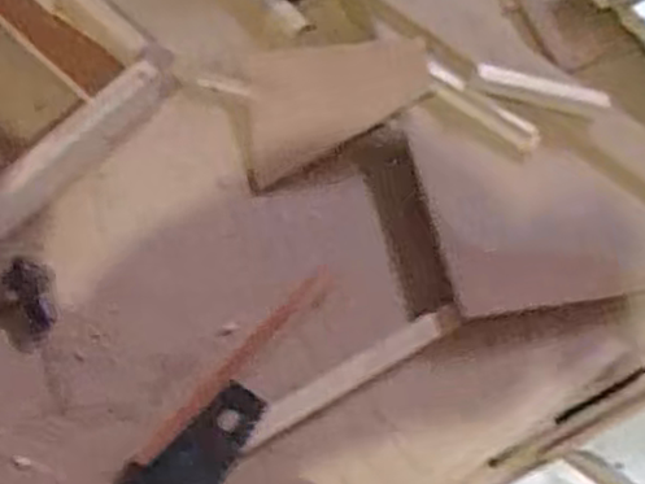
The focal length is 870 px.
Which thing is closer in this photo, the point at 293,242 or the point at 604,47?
the point at 293,242

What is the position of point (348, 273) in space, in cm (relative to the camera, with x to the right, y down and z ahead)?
(1.9, 2.8, 75.3)

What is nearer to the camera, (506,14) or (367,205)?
(367,205)

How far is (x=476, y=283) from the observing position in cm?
77.0

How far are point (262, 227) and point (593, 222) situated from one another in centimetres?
29.2

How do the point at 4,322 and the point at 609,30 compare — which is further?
the point at 609,30

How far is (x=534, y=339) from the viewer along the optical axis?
766 millimetres

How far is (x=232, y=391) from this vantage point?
685 mm

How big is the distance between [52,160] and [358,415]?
1.063ft

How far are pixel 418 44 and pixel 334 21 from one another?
0.290 feet

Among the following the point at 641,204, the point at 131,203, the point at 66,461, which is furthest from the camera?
the point at 641,204

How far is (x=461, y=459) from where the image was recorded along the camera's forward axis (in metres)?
0.72

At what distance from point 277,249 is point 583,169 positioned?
28.9 centimetres

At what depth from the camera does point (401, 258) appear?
2.501 ft

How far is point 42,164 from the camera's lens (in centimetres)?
67.3

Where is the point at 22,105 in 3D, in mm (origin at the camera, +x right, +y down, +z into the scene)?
(-268, -123, 752)

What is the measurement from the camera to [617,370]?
2.564ft

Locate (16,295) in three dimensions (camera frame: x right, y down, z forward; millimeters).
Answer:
(-251, 43, 679)

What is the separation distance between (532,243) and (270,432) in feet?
0.94

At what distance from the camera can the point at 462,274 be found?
771 mm

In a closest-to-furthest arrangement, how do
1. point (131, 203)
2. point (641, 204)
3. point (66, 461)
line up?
point (66, 461) → point (131, 203) → point (641, 204)

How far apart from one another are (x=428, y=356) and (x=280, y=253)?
0.15m

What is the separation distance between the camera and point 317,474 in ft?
2.25
